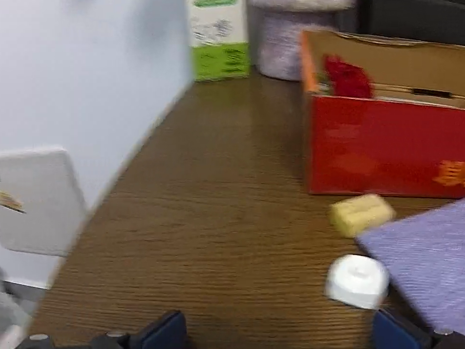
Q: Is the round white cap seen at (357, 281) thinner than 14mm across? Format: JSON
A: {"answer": false}
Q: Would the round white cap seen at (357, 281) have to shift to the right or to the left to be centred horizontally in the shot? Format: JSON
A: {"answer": "left"}
